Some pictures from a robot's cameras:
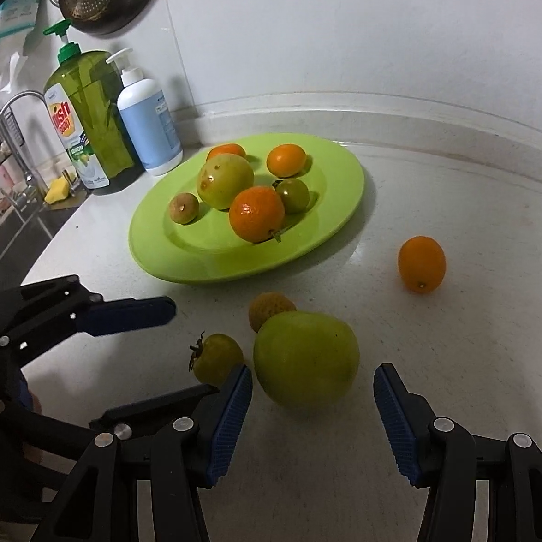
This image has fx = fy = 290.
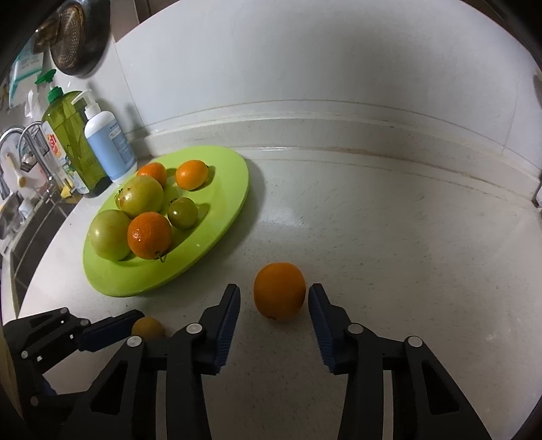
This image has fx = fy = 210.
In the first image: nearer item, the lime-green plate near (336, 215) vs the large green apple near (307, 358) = large green apple
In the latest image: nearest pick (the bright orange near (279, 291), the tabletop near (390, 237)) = bright orange
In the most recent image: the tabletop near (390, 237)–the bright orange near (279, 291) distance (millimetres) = 104
